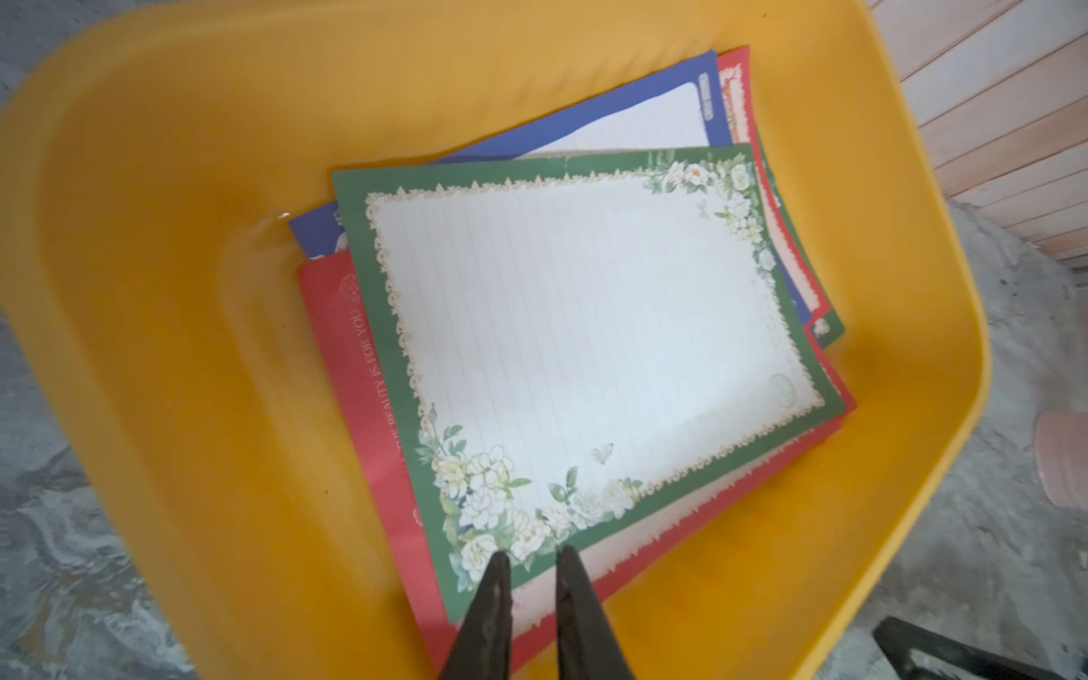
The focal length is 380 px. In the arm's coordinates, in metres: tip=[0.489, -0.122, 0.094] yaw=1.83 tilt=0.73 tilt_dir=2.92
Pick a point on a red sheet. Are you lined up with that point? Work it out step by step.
Red sheet: at (353, 377)
Spot straight below the gripper: (474, 507)
Offset right in the picture ≈ -0.047 m
Offset up in the picture ≈ 0.049 m
Picture right, in the arm's axes = (cos(yaw), sin(yaw)) = (cos(1.83), sin(1.83)) = (-0.256, 0.967)
Picture up, in the arm's axes = (-sin(yaw), cos(yaw)) = (-0.967, -0.256)
Move = offset right * picture right + offset up * picture up = -0.047 * (-0.256, 0.967) + 0.049 * (-0.967, -0.256) = (-0.035, -0.058) m
Target = tip + move = (0.489, -0.122) + (-0.035, -0.058) = (0.454, -0.180) m
Length of the move = sqrt((-0.035)^2 + (-0.058)^2) = 0.068 m
Lined up (within 0.02 m)? 0.068 >= 0.02, so no
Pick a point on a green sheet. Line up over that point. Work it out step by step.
Green sheet: at (589, 330)
Spot straight below the gripper: (474, 507)
Offset right in the picture ≈ 0.053 m
Offset up in the picture ≈ 0.071 m
Picture right, in the arm's axes = (cos(yaw), sin(yaw)) = (cos(1.83), sin(1.83)) = (-0.256, 0.967)
Picture up, in the arm's axes = (-sin(yaw), cos(yaw)) = (-0.967, -0.256)
Move = offset right * picture right + offset up * picture up = 0.053 * (-0.256, 0.967) + 0.071 * (-0.967, -0.256) = (-0.082, 0.033) m
Target = tip + move = (0.489, -0.122) + (-0.082, 0.033) = (0.407, -0.089) m
Length of the move = sqrt((-0.082)^2 + 0.033^2) = 0.088 m
Lined up before the move (within 0.02 m)? 0.088 >= 0.02, so no
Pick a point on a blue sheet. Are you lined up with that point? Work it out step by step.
Blue sheet: at (589, 112)
Spot straight below the gripper: (474, 507)
Offset right in the picture ≈ 0.051 m
Offset up in the picture ≈ 0.172 m
Picture right, in the arm's axes = (cos(yaw), sin(yaw)) = (cos(1.83), sin(1.83)) = (-0.256, 0.967)
Picture up, in the arm's axes = (-sin(yaw), cos(yaw)) = (-0.967, -0.256)
Move = offset right * picture right + offset up * picture up = 0.051 * (-0.256, 0.967) + 0.172 * (-0.967, -0.256) = (-0.179, 0.005) m
Target = tip + move = (0.489, -0.122) + (-0.179, 0.005) = (0.310, -0.117) m
Length of the move = sqrt((-0.179)^2 + 0.005^2) = 0.179 m
Lined up (within 0.02 m)? 0.179 >= 0.02, so no
